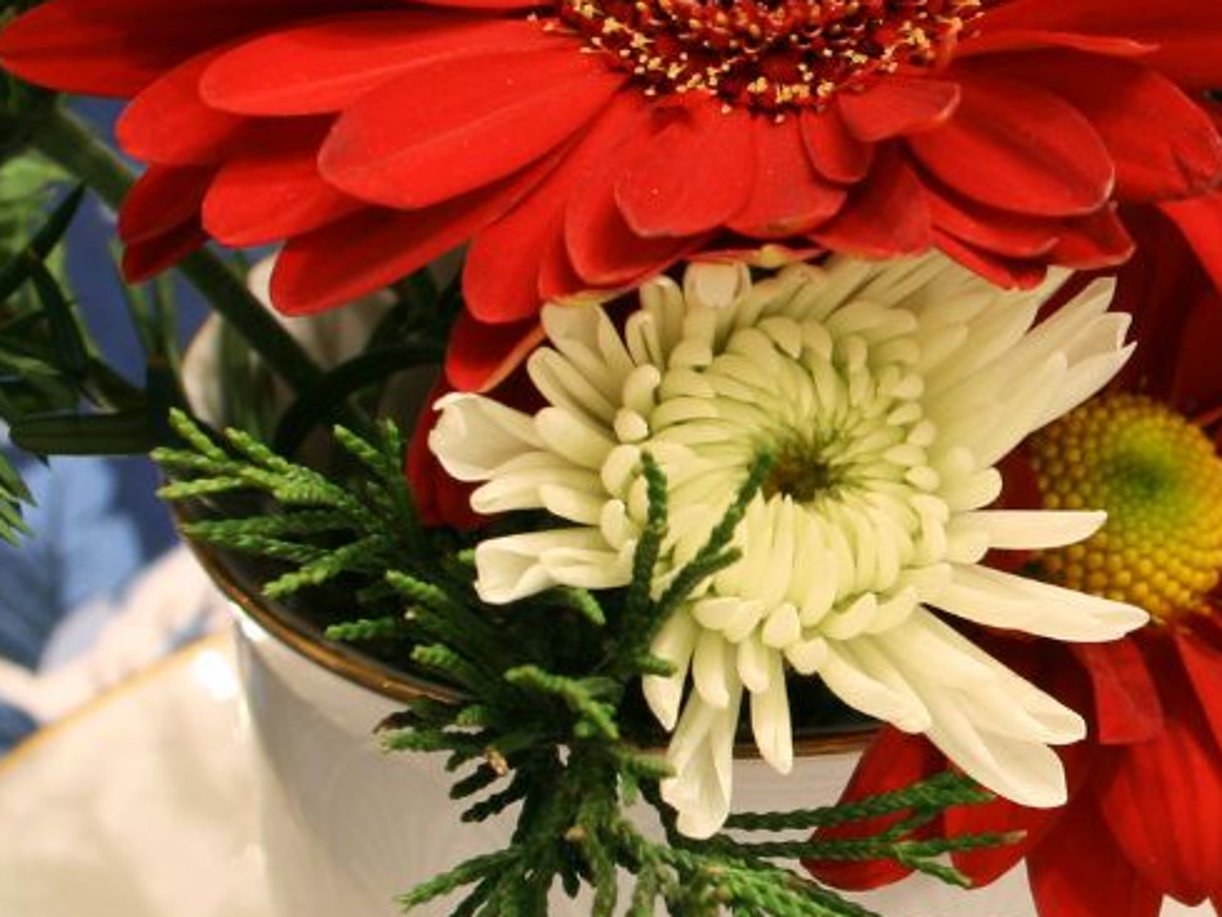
- the white chrysanthemum at pixel (828, 503)_width: 46 millimetres.
- range to the white chrysanthemum at pixel (828, 503): 309 millimetres.
